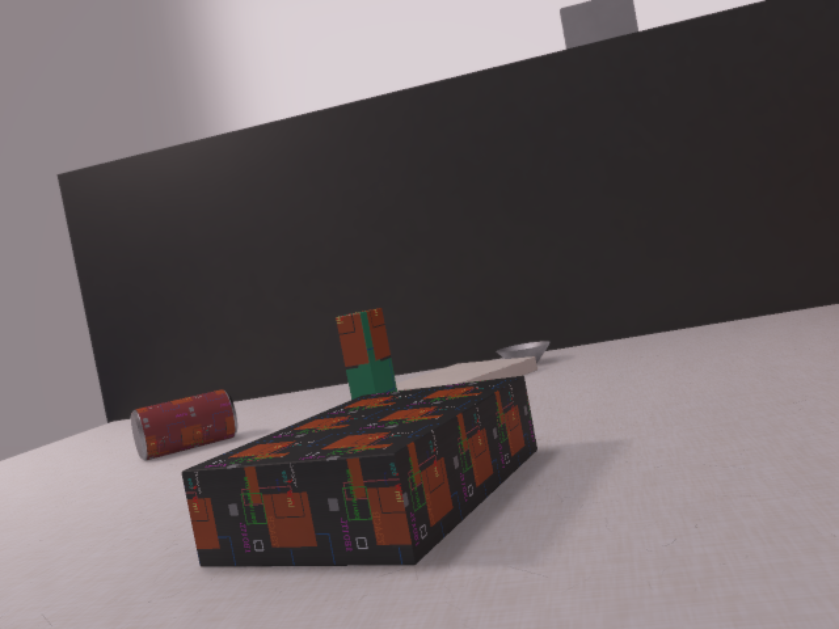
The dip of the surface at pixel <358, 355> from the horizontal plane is 90 deg.
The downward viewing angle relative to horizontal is 2 deg.
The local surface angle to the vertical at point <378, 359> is 0 deg.
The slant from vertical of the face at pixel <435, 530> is 0 deg.
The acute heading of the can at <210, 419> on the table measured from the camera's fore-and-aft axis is 61 deg.
